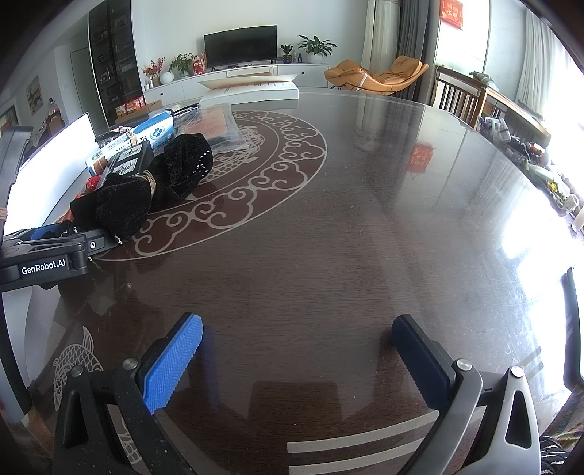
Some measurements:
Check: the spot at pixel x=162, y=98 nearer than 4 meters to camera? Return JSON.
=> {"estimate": true}
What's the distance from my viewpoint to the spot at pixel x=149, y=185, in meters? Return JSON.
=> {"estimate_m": 0.142}
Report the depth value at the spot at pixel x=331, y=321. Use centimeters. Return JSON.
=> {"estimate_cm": 11.7}
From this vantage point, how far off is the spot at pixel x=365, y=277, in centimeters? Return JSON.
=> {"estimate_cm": 13.4}
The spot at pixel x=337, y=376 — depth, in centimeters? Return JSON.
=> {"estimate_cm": 9.8}
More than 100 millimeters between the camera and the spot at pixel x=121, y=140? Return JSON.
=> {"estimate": true}
